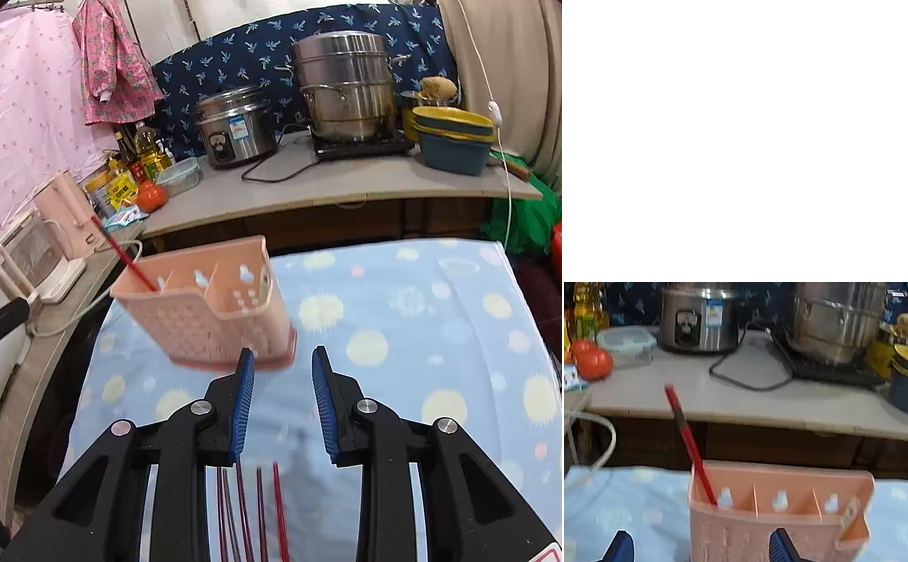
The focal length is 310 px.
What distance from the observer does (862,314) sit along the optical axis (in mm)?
721

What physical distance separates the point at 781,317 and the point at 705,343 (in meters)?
0.437

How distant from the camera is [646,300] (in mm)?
1071

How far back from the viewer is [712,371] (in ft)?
2.559

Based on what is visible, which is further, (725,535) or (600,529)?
(600,529)

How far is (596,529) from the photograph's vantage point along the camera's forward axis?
369mm

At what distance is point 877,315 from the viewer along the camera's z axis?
2.442 ft

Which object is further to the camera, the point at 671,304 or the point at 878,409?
the point at 671,304

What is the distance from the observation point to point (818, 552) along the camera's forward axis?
272 millimetres

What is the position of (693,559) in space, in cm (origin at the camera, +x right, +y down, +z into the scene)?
(-4.2, 14.1, 29.1)

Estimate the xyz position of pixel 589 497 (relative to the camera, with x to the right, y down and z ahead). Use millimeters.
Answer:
(-221, 111, 417)

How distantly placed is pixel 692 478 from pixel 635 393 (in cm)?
42.7

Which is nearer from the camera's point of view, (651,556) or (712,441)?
(651,556)

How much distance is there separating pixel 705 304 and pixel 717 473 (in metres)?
0.612

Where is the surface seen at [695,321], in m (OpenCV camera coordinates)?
(-0.105, -0.275, 0.800)

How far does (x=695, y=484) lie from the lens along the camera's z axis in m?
0.280

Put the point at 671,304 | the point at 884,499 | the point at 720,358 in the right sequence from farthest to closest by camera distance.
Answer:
the point at 720,358 > the point at 671,304 > the point at 884,499

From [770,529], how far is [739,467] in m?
0.073

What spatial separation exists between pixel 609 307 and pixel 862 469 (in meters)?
1.086

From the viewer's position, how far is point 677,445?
0.767 meters

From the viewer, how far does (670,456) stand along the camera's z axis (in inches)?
30.95

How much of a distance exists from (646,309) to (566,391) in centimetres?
63.5

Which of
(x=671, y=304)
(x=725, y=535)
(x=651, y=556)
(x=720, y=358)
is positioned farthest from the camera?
(x=720, y=358)
